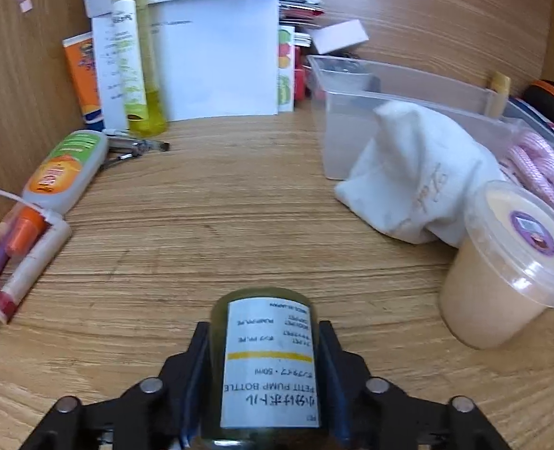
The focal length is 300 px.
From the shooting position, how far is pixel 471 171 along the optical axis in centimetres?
11.7

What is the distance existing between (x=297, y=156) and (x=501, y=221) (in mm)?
185

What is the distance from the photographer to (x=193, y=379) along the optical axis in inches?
2.97

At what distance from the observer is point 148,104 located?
0.905 feet

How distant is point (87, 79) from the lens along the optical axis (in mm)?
257

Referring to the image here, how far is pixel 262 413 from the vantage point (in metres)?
0.068

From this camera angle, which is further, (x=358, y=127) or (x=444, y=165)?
(x=358, y=127)

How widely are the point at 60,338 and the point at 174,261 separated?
81mm

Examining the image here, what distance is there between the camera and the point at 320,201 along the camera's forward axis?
8.16 inches

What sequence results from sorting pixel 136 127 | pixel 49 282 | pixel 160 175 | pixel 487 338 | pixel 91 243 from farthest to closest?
pixel 136 127, pixel 160 175, pixel 91 243, pixel 49 282, pixel 487 338

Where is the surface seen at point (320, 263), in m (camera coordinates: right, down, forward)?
(0.024, 0.021, 0.163)

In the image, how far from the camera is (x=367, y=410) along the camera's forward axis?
0.218ft

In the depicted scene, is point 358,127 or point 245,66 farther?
point 245,66

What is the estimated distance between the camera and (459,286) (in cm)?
11.9

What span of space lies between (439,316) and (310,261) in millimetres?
79

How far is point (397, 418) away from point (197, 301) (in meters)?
0.111

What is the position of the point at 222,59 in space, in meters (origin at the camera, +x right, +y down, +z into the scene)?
(-0.058, -0.187, 0.289)
